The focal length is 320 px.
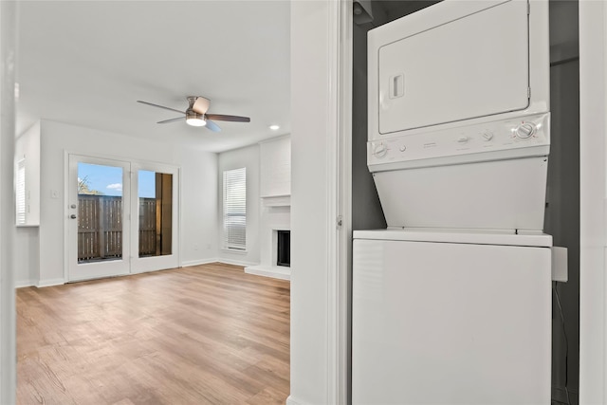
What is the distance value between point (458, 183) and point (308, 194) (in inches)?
25.0

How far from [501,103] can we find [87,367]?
265 centimetres

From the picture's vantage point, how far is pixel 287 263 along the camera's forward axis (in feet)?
18.0

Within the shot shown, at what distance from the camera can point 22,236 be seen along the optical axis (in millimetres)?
4371

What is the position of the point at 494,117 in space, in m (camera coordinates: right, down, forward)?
(0.69, -0.31, 1.16)

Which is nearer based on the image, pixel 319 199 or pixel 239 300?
pixel 319 199

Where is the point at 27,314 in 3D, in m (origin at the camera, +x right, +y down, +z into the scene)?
(-2.70, 1.10, 3.16)

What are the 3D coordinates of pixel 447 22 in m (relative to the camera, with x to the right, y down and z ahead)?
(0.56, -0.70, 1.25)

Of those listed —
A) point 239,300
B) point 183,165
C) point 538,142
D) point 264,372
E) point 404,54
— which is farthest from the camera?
point 183,165

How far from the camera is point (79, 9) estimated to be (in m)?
2.10

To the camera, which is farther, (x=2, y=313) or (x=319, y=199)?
(x=319, y=199)

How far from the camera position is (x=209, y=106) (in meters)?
3.82

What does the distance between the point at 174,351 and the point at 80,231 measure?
3564mm

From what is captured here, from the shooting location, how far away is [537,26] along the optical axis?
42.7 inches

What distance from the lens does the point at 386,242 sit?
4.24ft

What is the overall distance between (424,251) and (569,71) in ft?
3.97

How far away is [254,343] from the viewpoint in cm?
240

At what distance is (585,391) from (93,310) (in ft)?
12.6

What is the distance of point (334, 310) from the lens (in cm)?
139

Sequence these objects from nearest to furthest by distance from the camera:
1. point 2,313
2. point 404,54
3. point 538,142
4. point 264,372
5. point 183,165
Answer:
point 2,313
point 538,142
point 404,54
point 264,372
point 183,165

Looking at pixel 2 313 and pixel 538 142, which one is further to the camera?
pixel 538 142

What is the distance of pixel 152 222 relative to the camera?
5.66 metres

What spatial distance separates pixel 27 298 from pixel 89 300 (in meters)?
0.79
